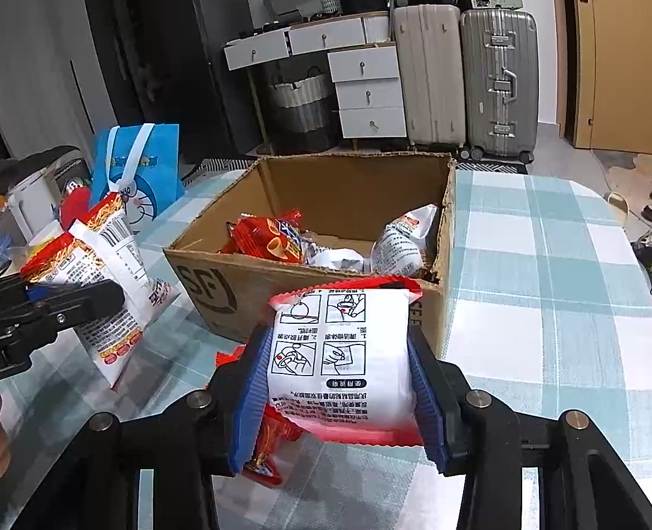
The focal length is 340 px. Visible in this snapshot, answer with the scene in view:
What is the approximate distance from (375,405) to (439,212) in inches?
6.83

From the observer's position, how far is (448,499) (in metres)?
0.151

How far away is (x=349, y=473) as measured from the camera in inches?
7.02

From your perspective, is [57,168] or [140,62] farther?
[140,62]

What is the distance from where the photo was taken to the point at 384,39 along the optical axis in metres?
1.440

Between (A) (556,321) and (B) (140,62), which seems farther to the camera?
(B) (140,62)

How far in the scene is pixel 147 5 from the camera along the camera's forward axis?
158.4 cm

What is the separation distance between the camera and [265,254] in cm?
20.9

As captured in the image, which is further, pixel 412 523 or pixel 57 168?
pixel 57 168

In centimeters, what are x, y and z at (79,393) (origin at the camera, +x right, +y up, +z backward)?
(-25.8, -13.7, -27.2)

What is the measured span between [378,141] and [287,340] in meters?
1.892

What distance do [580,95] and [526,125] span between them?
58.8 centimetres

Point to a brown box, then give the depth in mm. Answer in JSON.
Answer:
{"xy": [321, 200], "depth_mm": 353}

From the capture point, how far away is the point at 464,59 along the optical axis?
1.332 metres

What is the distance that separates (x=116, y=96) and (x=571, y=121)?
3.441 metres

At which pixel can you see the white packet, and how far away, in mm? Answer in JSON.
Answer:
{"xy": [341, 356], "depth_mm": 106}

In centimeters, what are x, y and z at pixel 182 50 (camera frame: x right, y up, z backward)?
(-94.3, 136.9, -174.9)

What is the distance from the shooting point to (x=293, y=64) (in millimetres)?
2022

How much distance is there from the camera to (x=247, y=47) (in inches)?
63.95
